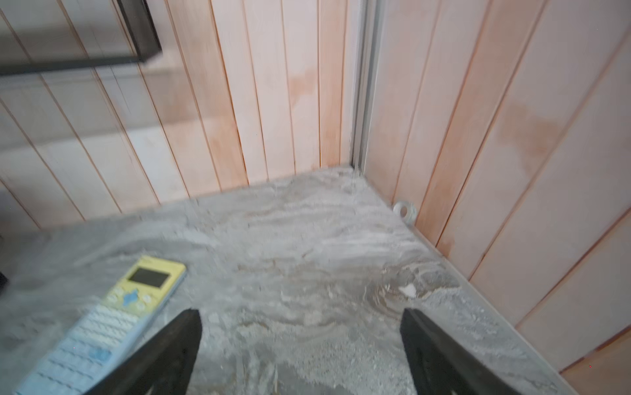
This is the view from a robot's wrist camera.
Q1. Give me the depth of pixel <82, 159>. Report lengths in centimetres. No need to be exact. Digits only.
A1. 40

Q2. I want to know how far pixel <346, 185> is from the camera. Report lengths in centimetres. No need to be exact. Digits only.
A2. 49

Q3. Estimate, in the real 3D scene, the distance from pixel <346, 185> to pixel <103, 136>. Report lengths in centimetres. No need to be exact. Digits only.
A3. 47

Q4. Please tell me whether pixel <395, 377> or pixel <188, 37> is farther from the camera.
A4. pixel <188, 37>

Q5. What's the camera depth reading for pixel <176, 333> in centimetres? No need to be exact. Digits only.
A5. 8

